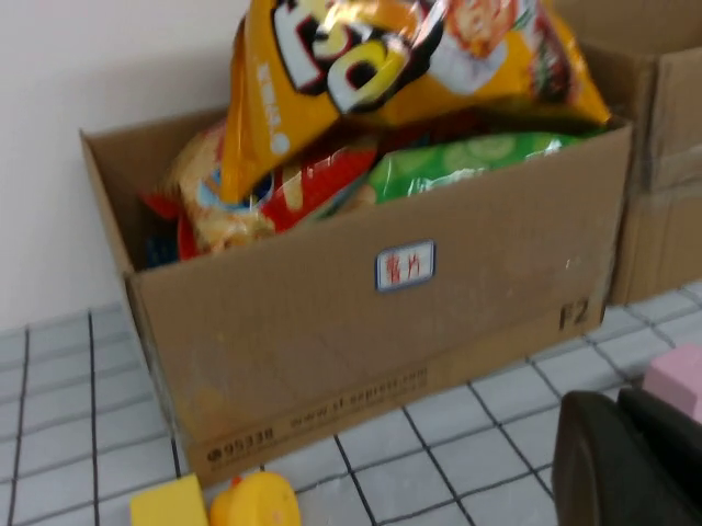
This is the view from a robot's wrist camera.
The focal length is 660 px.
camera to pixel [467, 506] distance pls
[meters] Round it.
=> Pixel [467, 506] sits about 0.38 m away.
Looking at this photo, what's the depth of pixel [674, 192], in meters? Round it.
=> The depth is 0.43 m.
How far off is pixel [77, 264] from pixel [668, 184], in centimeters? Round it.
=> Approximately 45 cm.
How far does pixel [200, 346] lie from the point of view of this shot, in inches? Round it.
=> 14 in from the camera.
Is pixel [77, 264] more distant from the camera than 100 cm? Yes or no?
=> No
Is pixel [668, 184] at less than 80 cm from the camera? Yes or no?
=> Yes
